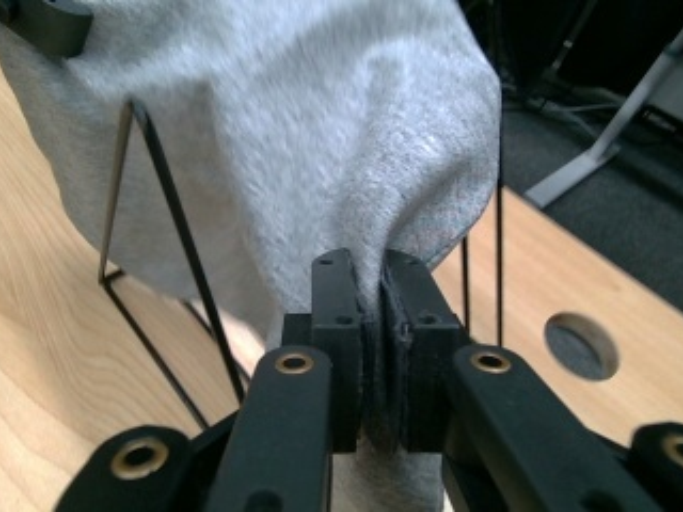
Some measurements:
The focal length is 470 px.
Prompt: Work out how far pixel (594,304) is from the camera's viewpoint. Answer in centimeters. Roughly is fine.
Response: 33 cm

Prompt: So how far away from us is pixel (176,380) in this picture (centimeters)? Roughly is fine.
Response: 25 cm

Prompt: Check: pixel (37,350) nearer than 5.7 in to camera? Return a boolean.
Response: false

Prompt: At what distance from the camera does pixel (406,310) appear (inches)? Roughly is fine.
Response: 3 in

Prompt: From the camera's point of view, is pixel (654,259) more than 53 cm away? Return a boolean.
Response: true

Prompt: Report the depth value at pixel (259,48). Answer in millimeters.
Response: 155 mm

